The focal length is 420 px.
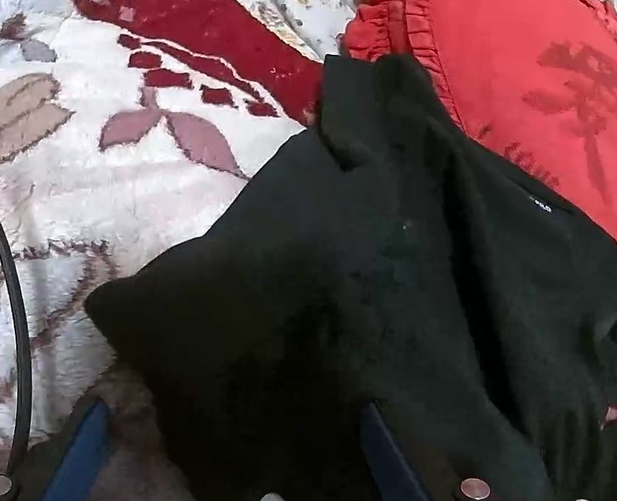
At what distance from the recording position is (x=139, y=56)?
236 mm

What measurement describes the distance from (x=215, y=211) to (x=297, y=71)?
186mm

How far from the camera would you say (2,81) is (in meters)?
0.17

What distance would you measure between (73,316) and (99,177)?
67mm

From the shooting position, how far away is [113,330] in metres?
0.12

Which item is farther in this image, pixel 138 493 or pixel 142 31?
pixel 142 31

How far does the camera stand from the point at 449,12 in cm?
27.9

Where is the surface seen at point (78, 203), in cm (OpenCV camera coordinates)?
(-8.9, -2.1, 14.5)

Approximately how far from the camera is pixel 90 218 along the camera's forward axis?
145 millimetres

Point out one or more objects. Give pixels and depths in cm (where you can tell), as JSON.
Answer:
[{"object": "red frilled cushion", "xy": [573, 65]}, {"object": "black pants", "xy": [377, 295]}, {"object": "floral plush blanket", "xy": [39, 213], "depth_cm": 13.4}]

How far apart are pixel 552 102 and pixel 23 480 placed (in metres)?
0.37

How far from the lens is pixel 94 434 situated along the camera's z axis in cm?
8.8

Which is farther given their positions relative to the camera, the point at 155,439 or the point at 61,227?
the point at 61,227

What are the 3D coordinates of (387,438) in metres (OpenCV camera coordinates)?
(0.020, 0.044, 0.092)

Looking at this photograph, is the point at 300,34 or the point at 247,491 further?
the point at 300,34

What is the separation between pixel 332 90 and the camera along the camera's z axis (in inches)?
8.89

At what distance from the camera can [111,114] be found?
0.19 metres
